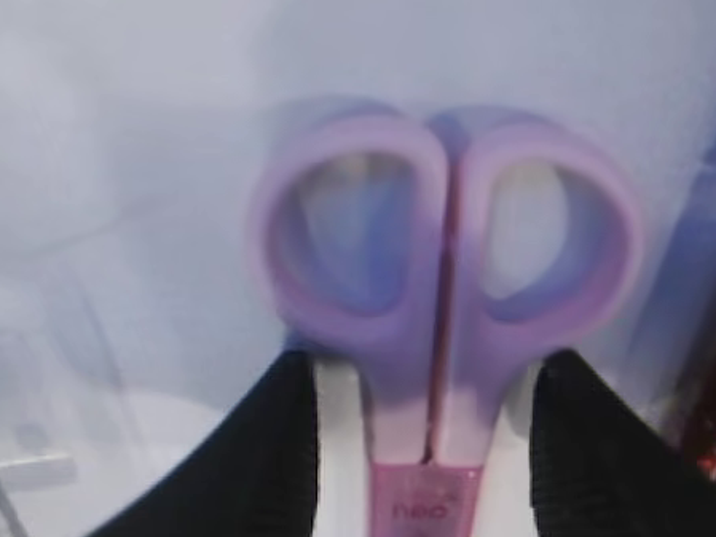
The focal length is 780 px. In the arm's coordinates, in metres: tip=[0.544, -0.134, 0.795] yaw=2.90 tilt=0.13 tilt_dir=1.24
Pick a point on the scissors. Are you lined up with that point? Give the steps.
Scissors: pixel (434, 257)
Going straight down, the gripper lands at: (421, 372)
Offset right in the picture ~ 0.001 m
Offset up in the picture ~ 0.024 m
Picture right, in the arm's axes = (cos(yaw), sin(yaw)) = (cos(2.90), sin(2.90)) = (-0.971, 0.239)
Picture up, in the arm's axes = (-sin(yaw), cos(yaw)) = (-0.239, -0.971)
Move = offset right * picture right + offset up * picture up = 0.001 * (-0.971, 0.239) + 0.024 * (-0.239, -0.971) = (-0.007, -0.023) m
Goal = tip + move = (0.544, -0.134) + (-0.007, -0.023) = (0.537, -0.157) m
Distance to move = sqrt((-0.007)**2 + (-0.023)**2) = 0.024 m
Lined up (within 0.02 m)? 0.024 >= 0.02, so no
